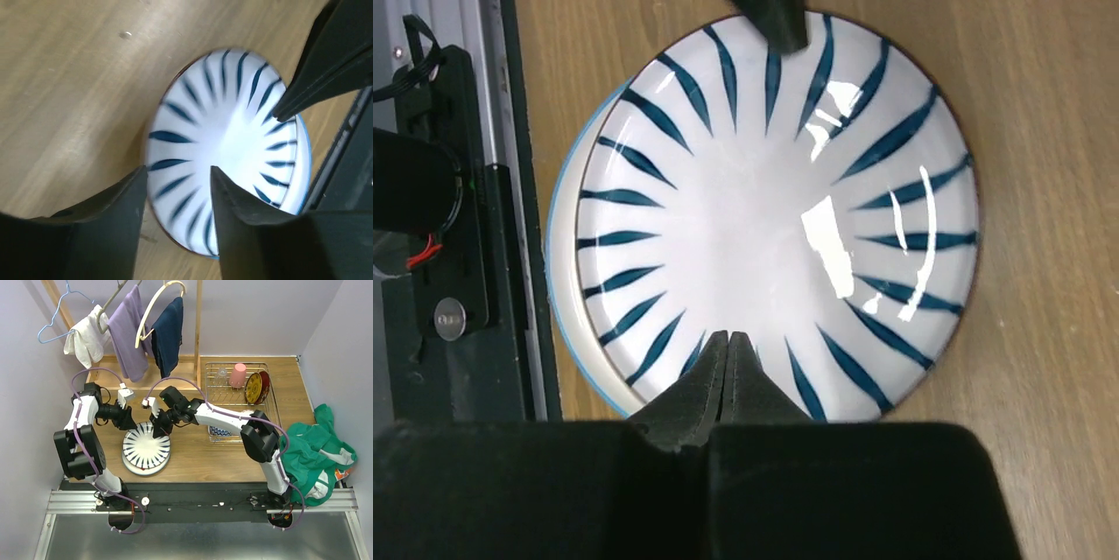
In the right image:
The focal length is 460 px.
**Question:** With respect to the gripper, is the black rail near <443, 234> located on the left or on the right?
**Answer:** left

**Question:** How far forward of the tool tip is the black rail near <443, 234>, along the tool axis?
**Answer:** 150 millimetres

